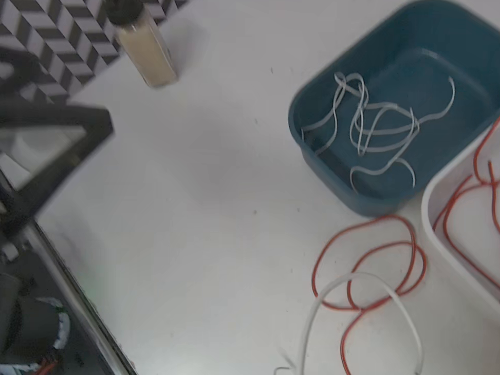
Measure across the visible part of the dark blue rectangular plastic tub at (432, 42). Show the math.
Physical span ≈ 26.2 cm
Edges: (320, 178), (483, 21)
Apparent span = √((483 - 320)² + (178 - 21)²) = 226 px
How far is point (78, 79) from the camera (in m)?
0.534
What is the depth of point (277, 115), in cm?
46.9
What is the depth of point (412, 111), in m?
0.441
